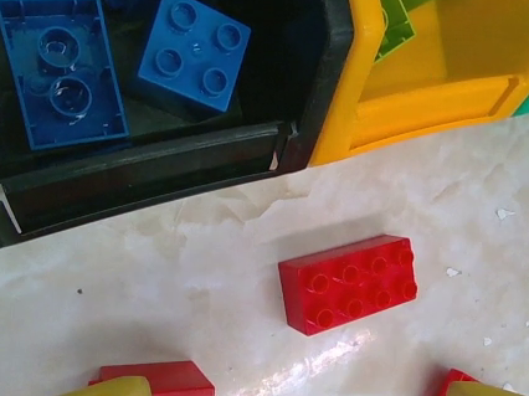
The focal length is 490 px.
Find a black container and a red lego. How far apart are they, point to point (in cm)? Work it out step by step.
Black container: pixel (143, 173), depth ≈ 16.0 cm
Red lego: pixel (349, 284), depth ≈ 22.4 cm
Difference in the image plane ≈ 8.7 cm
Depth difference = 22.4 - 16.0 = 6.4 cm
Distance = √(difference in the image plane² + depth difference²) = √(8.7² + 6.4²) = 10.8 cm
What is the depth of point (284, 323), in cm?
23.3
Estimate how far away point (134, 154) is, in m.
0.154
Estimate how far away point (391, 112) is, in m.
0.199
